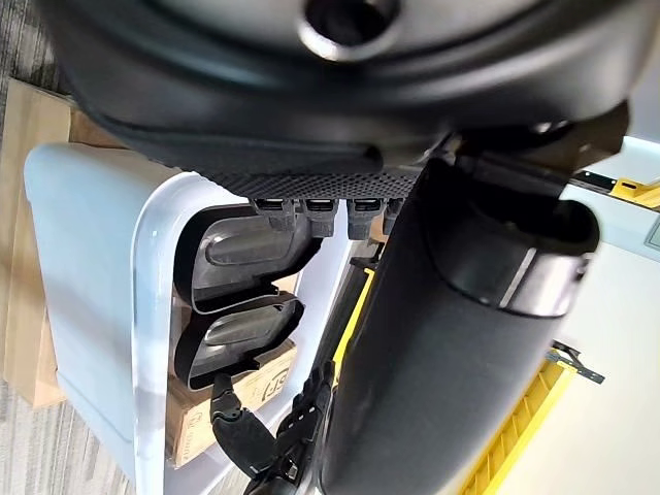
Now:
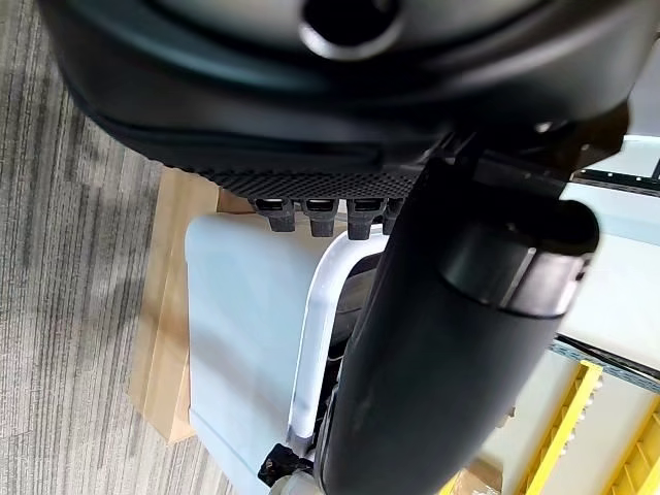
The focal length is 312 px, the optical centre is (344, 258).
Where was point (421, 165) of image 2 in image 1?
on the gripper
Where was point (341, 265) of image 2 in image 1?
[174, 209]
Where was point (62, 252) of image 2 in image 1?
out of view
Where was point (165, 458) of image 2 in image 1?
[47, 421]
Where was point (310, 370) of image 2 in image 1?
[153, 330]
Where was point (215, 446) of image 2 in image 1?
[83, 409]
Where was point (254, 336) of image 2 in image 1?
[104, 292]
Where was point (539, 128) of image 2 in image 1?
on the gripper
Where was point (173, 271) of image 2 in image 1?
[24, 213]
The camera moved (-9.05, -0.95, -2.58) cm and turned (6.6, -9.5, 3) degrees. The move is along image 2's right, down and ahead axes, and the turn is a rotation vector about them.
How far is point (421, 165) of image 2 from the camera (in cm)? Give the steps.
In image 1: it moves with the camera, so can't triangulate
Depth: about 6.0 cm
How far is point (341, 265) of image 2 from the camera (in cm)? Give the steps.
In image 1: (174, 209)
Lens distortion: small
With the camera's turn undone = (174, 209) rotated by (-6.6, 9.5, -3) degrees = (236, 254)
Parallax in x = 236 - 341 = -105 px
Pixels from centre = 236 - 344 = -108 px
Depth = (focal length * move right - pixels from centre * move ahead) / parallax = (312 * (-9.05) - (-108) * (-2.58)) / (-105) = (-2823.6 - 278.64) / (-105) = -3102.24 / (-105) = 29.5 cm
